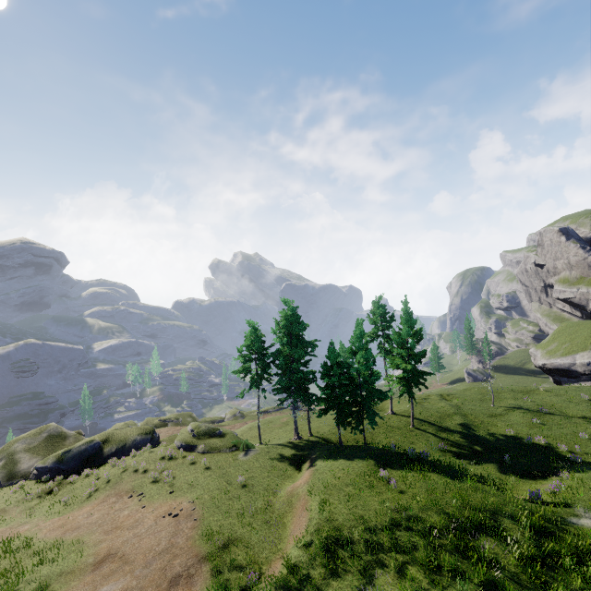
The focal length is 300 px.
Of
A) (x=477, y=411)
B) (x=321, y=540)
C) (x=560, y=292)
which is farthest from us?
(x=560, y=292)

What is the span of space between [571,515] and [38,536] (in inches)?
1296

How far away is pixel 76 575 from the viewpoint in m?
15.9

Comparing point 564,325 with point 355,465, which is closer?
point 355,465

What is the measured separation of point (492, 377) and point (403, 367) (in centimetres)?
5735

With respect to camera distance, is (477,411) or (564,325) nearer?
(477,411)

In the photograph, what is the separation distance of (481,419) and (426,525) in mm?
21864

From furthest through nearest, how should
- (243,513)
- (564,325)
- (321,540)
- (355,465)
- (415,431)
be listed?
(564,325) > (415,431) > (355,465) > (243,513) > (321,540)

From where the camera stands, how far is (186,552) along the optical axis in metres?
16.2

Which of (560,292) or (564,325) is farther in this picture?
(560,292)

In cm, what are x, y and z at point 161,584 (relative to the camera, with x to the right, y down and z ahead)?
(-650, 1396, 1430)

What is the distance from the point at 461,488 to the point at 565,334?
50.3 metres

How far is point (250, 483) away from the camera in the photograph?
21.8 m

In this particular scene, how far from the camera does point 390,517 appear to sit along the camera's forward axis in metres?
15.3

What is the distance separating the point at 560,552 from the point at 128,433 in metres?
35.5

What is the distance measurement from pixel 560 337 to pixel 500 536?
52.3 meters

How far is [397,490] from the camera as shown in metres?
17.4

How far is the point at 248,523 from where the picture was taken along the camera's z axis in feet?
59.5

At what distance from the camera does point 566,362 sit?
4572cm

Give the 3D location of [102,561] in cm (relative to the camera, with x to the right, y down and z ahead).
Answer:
(-1084, 1493, 1656)

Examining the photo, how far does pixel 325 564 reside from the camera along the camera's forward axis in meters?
13.3

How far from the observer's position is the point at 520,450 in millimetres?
25359

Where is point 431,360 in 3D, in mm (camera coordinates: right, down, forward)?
(36040, 17226, 78188)
